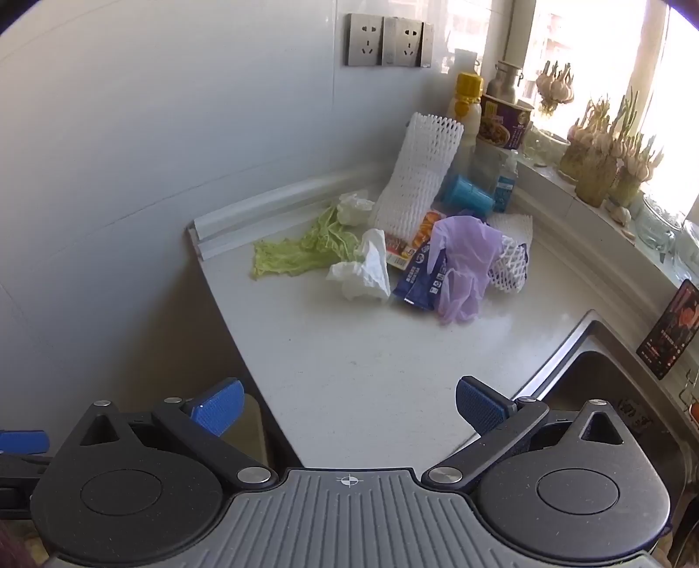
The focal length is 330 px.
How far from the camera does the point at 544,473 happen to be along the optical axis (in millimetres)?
51

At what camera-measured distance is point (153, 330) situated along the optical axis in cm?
51.0

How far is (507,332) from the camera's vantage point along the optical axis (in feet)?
1.310

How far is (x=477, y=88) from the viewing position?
1.510ft

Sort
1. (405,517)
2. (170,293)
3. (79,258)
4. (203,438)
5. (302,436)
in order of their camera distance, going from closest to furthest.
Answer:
1. (405,517)
2. (203,438)
3. (302,436)
4. (79,258)
5. (170,293)

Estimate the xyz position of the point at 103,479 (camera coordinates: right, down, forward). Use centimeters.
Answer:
(-5.0, 3.6, 4.4)

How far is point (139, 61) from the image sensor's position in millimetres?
237

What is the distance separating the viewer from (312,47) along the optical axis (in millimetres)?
350

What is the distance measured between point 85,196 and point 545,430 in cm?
49.8

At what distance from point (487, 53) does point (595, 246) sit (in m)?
0.457

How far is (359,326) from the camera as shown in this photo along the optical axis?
393 millimetres

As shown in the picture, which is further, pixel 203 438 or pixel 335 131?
pixel 335 131

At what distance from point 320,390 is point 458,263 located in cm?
24.6

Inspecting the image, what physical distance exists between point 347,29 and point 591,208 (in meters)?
0.502

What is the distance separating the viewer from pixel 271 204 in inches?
19.18

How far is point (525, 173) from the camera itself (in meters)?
0.533

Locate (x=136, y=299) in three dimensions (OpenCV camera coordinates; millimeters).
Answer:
(-357, -2, 451)

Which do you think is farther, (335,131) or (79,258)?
(335,131)

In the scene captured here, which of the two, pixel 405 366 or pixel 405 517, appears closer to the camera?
pixel 405 517

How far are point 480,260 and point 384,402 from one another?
0.758 ft

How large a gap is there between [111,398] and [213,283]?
0.405m

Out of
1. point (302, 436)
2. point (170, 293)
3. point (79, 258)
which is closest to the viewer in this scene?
point (302, 436)

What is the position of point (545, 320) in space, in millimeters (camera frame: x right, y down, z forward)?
(283, 29, 416)
